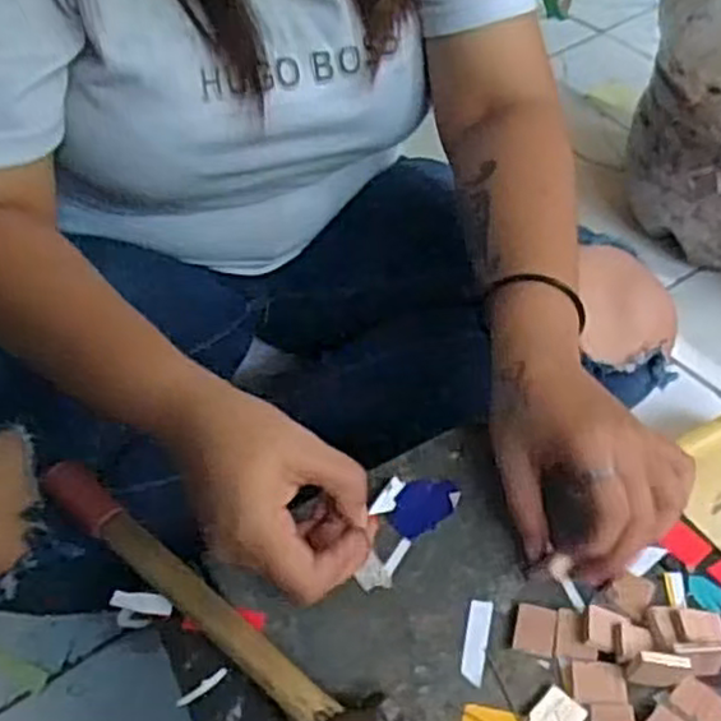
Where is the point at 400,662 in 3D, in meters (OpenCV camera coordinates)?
(0.019, 0.146, 0.418)

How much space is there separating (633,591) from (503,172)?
26.1cm

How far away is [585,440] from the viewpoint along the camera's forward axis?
41.8cm

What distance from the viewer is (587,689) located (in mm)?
403

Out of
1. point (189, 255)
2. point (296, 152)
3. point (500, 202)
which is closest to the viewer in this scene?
point (500, 202)

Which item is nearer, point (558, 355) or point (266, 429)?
point (266, 429)

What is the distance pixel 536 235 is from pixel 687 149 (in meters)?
0.366

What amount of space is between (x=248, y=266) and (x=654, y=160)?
41.8 cm

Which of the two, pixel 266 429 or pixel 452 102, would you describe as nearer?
pixel 266 429

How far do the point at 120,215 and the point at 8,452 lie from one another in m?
0.230

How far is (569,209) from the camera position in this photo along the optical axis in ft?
1.783

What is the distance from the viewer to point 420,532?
1.531ft

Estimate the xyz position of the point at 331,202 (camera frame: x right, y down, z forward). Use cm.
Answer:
(-2.4, -12.7, 70.5)

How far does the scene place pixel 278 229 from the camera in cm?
68.6

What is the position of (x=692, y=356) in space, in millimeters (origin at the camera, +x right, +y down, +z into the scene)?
(315, -4, 829)

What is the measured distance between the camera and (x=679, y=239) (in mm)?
862

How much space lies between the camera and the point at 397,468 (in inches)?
19.41

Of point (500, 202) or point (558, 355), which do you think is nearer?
point (558, 355)

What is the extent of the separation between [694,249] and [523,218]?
15.97 inches

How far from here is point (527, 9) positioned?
1.938ft

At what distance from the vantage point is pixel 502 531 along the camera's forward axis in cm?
46.5

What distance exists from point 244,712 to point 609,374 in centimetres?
33.2

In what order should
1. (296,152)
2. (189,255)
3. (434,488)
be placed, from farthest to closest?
(189,255) → (296,152) → (434,488)
